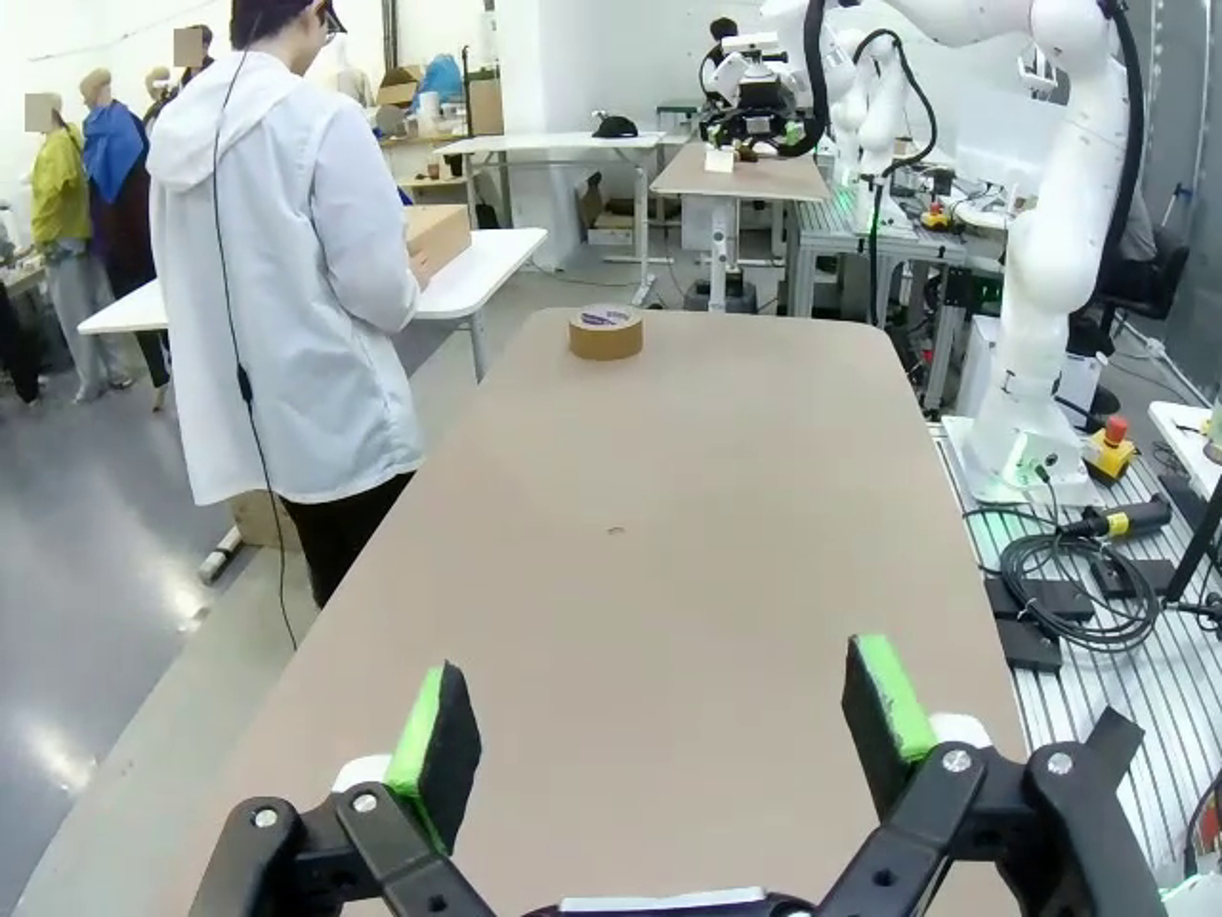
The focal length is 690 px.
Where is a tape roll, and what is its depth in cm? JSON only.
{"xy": [604, 333], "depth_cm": 94.6}
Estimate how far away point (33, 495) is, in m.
2.109
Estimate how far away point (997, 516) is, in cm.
86.9
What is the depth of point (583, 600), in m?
0.588
